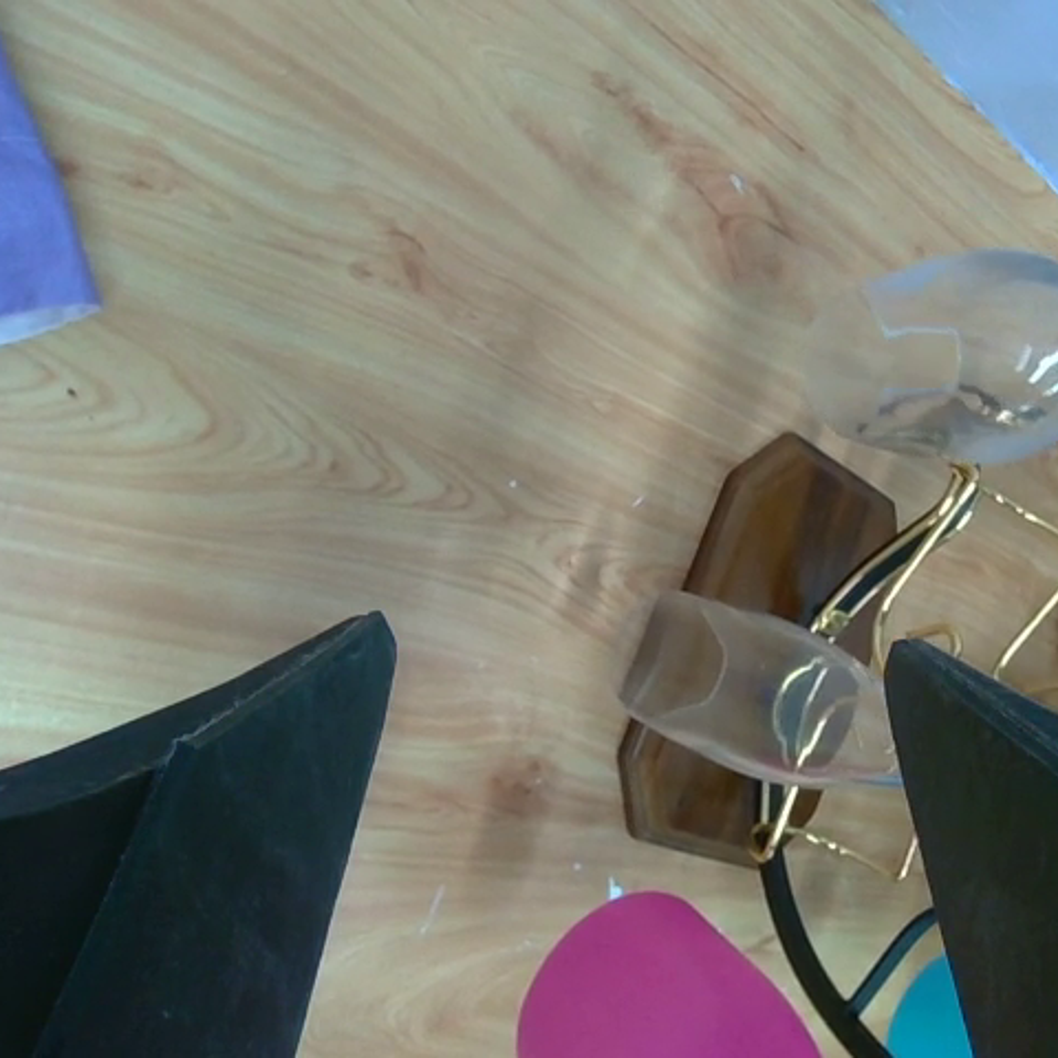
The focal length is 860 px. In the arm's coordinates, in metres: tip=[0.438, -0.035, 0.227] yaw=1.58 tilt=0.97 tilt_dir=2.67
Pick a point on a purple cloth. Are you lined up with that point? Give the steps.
Purple cloth: at (3, 274)
Where the gripper would land if it went straight down: (324, 555)
Gap right in the image ≈ -0.097 m
Gap up in the image ≈ 0.085 m
Image right, in the arm's axes = (cos(yaw), sin(yaw)) = (cos(1.58), sin(1.58)) = (-0.009, 1.000)
Image up, in the arm's axes = (-sin(yaw), cos(yaw)) = (-1.000, -0.009)
Move = gap right · image right + gap up · image up = -0.097 · (-0.009, 1.000) + 0.085 · (-1.000, -0.009) = (-0.084, -0.098) m
Goal = tip + move = (0.438, -0.035) + (-0.084, -0.098) = (0.354, -0.133) m
Distance to move = √((-0.084)² + (-0.098)²) = 0.129 m
Lined up (within 0.02 m)? 0.129 ≥ 0.02, so no
